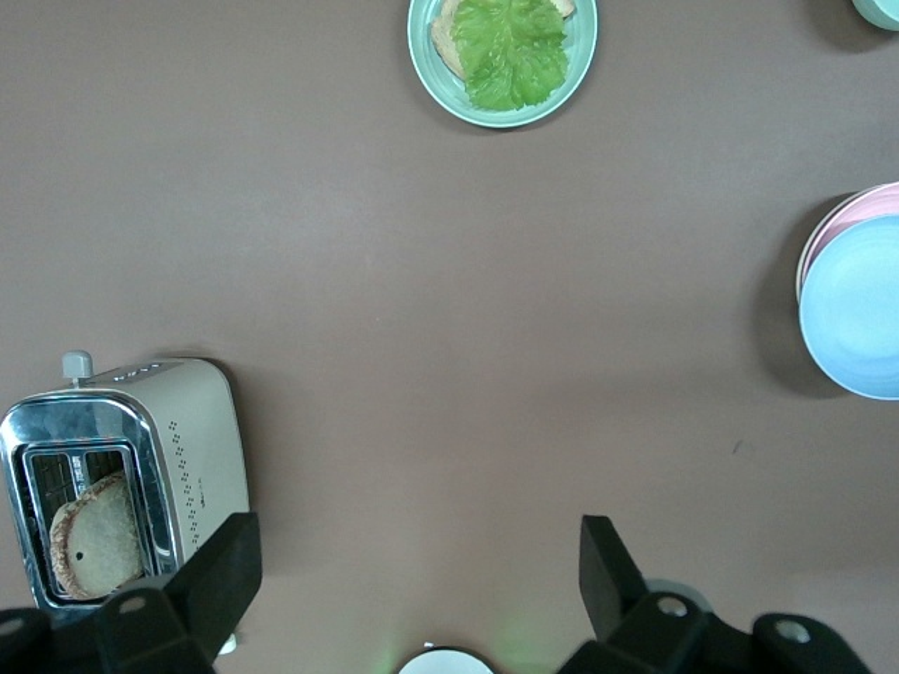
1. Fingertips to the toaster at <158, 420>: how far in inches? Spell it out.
Seventeen inches
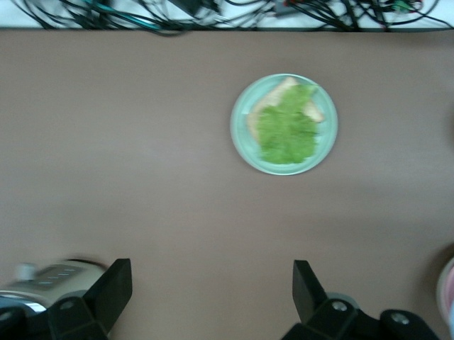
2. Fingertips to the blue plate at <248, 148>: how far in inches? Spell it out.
Sixteen inches
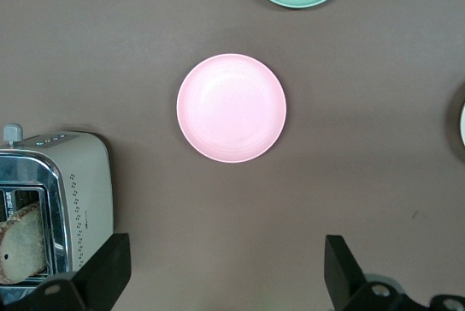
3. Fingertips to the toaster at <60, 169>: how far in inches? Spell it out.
Sixteen inches
